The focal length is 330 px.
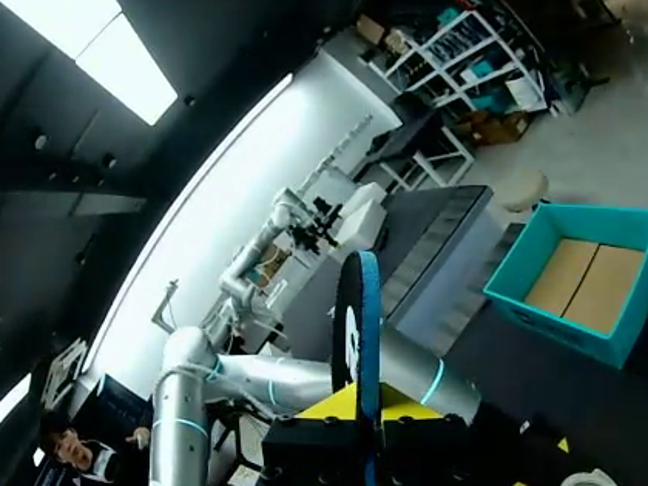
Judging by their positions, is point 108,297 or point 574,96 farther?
point 108,297

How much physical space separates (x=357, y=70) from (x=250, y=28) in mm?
1769

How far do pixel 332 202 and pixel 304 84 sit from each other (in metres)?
1.950

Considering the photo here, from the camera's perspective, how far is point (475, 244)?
1.329 m

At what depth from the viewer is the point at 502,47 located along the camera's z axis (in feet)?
8.364

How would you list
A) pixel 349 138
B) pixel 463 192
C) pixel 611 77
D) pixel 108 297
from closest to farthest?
pixel 463 192, pixel 611 77, pixel 349 138, pixel 108 297

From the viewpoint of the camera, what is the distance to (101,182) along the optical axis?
9.789 feet

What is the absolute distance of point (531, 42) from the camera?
2311 millimetres

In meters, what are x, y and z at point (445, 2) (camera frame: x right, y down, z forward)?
(1.069, -2.422, 2.393)

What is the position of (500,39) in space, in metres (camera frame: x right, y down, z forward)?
(1.615, -2.051, 2.365)

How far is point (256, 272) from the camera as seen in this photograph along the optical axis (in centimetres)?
446.9

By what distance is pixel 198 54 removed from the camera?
131.03 inches

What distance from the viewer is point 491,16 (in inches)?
89.43

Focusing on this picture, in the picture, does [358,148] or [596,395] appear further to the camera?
[358,148]

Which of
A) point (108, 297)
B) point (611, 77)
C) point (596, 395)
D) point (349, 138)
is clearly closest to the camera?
point (596, 395)

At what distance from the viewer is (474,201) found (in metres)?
1.339

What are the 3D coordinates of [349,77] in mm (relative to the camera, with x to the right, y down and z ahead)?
(317, -2570, 4575)

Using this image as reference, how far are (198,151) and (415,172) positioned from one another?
325.1 cm

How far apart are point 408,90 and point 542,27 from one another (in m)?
2.247

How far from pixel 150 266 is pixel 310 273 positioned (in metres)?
2.537

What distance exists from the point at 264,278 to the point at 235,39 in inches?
133.31

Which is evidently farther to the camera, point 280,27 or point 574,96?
point 280,27

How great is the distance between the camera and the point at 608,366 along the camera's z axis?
1.359 ft
